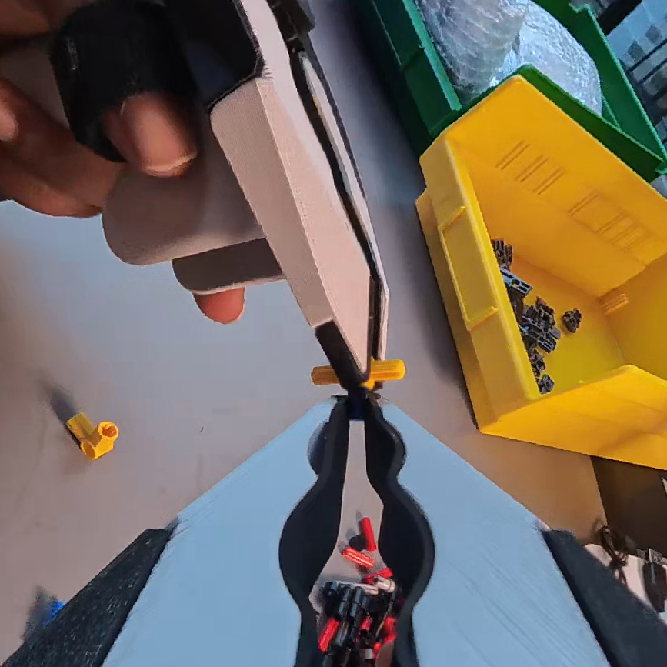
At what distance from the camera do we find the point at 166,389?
25.5 centimetres

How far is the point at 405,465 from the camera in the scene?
107mm

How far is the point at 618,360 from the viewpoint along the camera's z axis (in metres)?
0.570

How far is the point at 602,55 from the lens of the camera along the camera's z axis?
0.707m

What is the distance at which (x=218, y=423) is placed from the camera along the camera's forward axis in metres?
0.262

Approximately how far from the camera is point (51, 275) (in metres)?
0.255

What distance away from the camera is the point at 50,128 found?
188 mm

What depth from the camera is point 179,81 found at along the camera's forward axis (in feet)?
0.509

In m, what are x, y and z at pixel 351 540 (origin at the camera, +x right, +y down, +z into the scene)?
(0.009, 0.096, 0.267)

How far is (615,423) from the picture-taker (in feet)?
1.250
